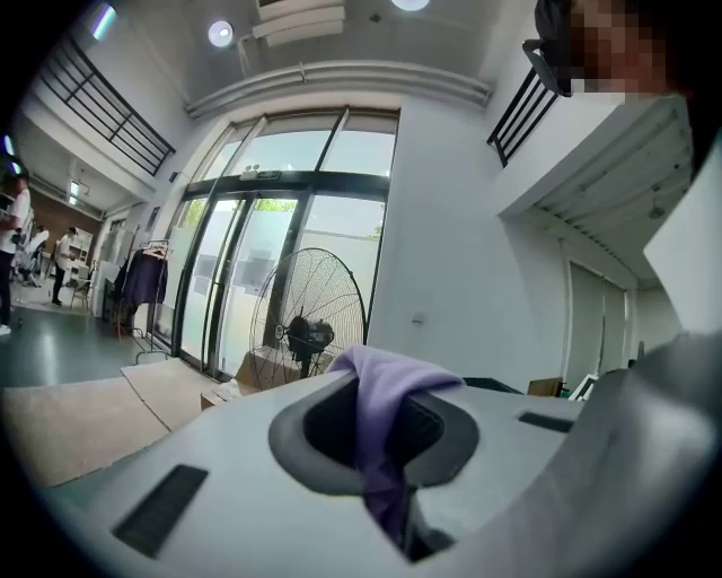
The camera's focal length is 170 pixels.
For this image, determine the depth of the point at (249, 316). That's 1.62 metres.
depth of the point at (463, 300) Its depth is about 1.30 metres.
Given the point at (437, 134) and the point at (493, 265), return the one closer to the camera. Pretty sure it's the point at (493, 265).
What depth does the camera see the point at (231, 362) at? Maybe 1.56 metres.
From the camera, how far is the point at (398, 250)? Looks like 1.37 metres.
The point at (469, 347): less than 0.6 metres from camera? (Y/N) N.
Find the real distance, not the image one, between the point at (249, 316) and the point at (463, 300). ~2.09 metres
